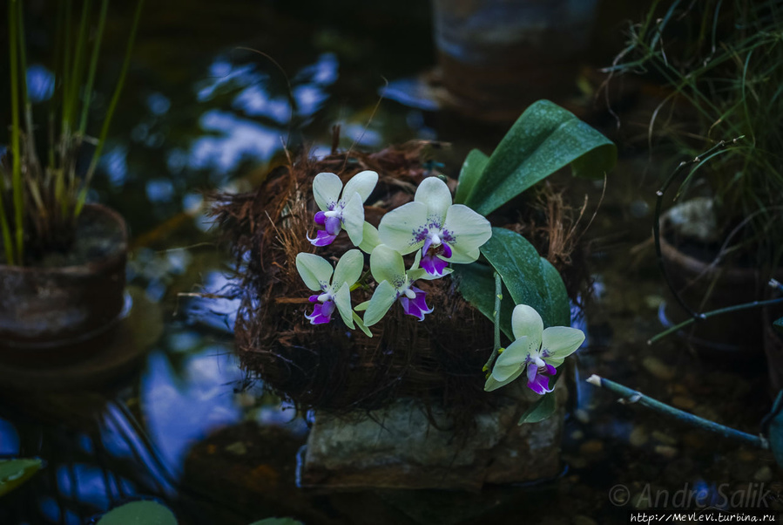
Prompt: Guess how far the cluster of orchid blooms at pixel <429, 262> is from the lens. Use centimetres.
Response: approximately 77.1 cm

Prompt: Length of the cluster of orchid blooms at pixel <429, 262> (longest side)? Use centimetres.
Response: approximately 21.1 cm

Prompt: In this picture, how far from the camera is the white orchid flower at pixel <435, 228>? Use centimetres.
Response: approximately 77.7 cm

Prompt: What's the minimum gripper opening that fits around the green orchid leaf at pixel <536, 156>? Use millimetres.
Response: approximately 53 mm

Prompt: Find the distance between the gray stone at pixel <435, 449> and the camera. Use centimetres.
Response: approximately 94.1 cm

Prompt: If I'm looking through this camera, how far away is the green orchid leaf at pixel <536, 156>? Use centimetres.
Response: approximately 89.2 cm

